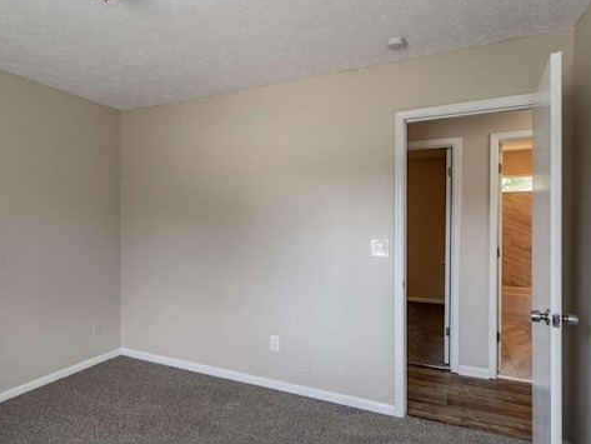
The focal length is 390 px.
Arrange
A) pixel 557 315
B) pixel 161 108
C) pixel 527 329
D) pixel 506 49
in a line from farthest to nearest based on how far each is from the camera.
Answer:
pixel 527 329
pixel 161 108
pixel 506 49
pixel 557 315

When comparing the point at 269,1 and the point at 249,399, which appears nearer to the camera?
the point at 269,1

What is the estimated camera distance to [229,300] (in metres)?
3.25

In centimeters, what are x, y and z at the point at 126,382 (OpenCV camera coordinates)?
(-138, 130, 308)

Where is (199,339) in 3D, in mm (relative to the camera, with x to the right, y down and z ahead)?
(-858, 1035, 3384)

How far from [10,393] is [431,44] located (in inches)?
148

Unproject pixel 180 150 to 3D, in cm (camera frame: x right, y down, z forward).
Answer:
(-105, -65, 343)

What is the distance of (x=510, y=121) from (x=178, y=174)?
9.55ft

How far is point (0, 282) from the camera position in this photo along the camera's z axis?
2.66 metres

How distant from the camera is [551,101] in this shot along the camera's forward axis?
1.67m

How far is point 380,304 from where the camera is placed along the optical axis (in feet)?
9.02

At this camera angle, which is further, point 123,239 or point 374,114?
point 123,239

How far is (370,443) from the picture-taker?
2380mm

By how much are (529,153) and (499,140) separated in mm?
3067

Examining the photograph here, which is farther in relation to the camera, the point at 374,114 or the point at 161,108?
the point at 161,108

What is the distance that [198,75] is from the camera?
9.24 feet

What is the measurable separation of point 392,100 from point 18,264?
2.99 metres

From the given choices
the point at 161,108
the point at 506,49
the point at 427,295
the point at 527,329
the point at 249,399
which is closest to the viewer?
the point at 506,49

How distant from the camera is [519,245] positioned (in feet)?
20.4

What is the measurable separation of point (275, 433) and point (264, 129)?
2166 millimetres

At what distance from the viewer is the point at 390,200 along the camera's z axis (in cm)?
269

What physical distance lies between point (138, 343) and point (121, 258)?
0.83m

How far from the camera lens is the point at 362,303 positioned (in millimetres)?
2800
